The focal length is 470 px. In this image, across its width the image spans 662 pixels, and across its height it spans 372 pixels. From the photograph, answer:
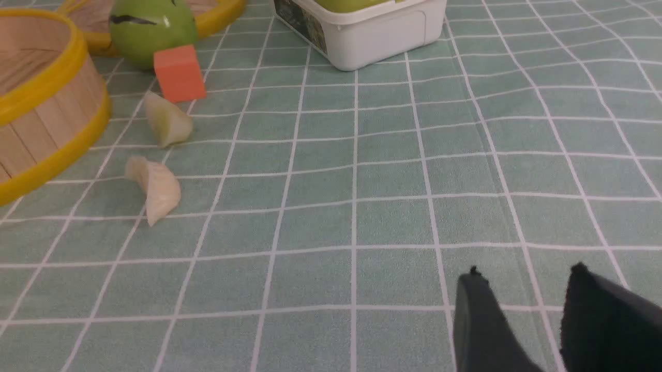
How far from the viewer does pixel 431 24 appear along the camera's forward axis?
0.449 meters

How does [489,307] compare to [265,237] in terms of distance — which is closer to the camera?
[489,307]

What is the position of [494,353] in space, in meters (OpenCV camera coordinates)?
(0.027, 0.028, 0.083)

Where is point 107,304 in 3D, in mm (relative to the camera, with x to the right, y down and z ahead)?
(-133, 63, 269)

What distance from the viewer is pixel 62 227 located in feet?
1.043

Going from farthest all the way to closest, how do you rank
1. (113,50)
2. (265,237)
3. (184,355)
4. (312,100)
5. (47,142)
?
(113,50), (312,100), (47,142), (265,237), (184,355)

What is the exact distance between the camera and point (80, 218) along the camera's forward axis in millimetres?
323

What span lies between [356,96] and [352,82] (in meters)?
0.024

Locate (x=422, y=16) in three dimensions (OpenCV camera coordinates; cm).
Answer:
(7.5, -16.6, 43.7)

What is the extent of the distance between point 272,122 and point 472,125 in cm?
16.2

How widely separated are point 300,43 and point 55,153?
0.845ft

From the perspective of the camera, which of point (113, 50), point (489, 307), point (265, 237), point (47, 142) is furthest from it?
point (113, 50)

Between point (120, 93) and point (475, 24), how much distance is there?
0.365 m

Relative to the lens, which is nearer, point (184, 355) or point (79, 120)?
point (184, 355)

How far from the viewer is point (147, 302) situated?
268 mm

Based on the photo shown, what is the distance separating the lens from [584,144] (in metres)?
0.336

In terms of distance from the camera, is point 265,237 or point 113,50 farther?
point 113,50

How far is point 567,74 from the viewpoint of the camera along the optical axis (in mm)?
407

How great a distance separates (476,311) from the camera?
0.306 feet

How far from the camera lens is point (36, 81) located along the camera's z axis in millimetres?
339

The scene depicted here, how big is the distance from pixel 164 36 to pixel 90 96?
9.4cm

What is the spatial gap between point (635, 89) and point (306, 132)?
0.885 ft

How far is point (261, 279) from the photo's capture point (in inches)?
10.73
